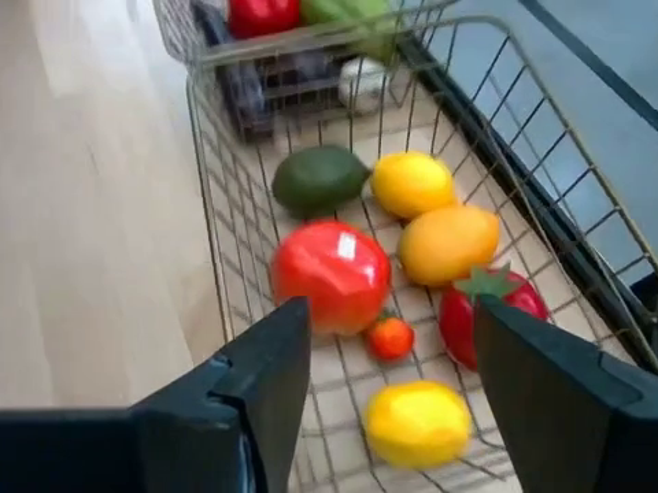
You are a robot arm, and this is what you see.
i need the depth for point (165, 100)
(a) 21 cm
(b) 5 cm
(c) 10 cm
(d) 44 cm

d

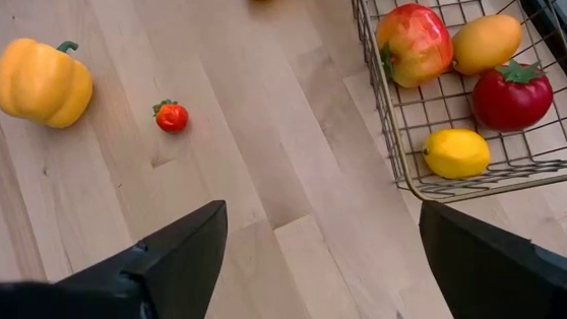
i need the depth for point (218, 5)
(a) 22 cm
(b) 40 cm
(c) 12 cm
(d) 6 cm

b

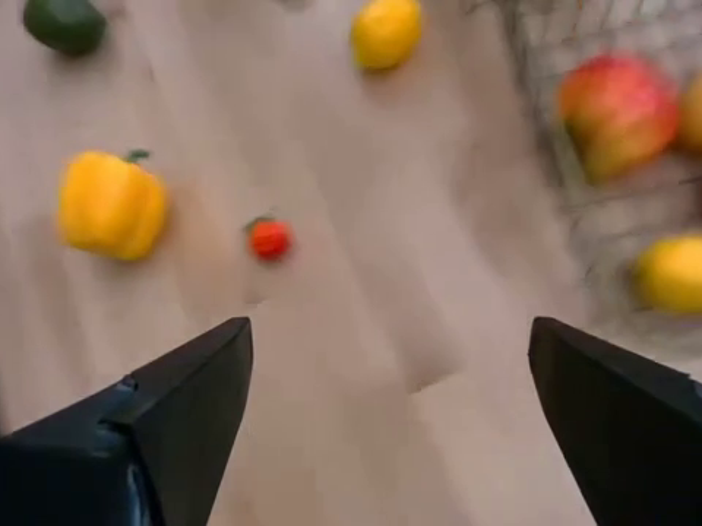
i need the depth for point (574, 260)
(a) 36 cm
(b) 52 cm

a

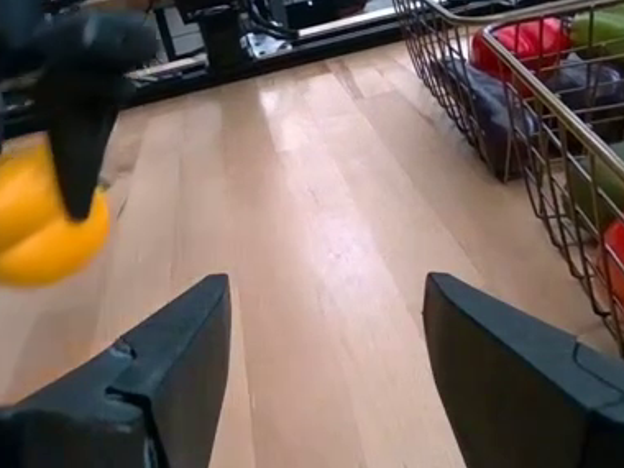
i need the depth for point (591, 48)
(a) 39 cm
(b) 19 cm

a

